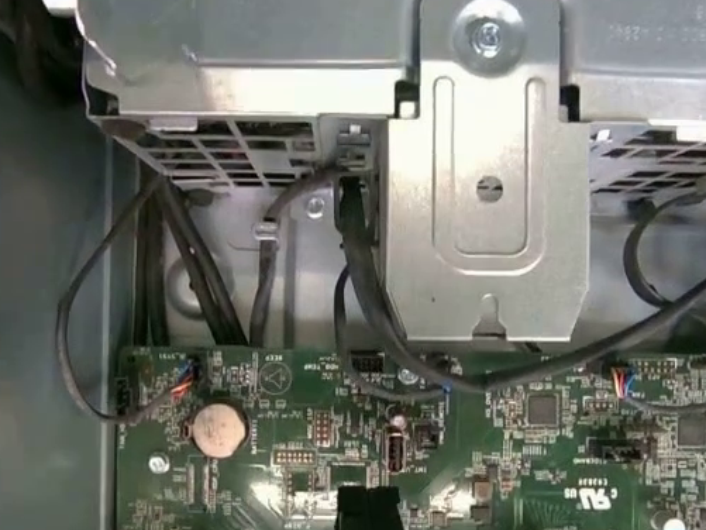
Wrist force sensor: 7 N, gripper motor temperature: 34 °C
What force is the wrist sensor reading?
The wrist force sensor reads 7 N.
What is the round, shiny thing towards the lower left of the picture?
It looks like a coin cell battery.
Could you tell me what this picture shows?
It shows the inside of a metal equipment case, with a green circuit board along the bottom, black cables running across it, and silver metal housings and a bracket above.
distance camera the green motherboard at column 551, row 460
21.1 centimetres
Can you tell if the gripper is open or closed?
It looks closed.
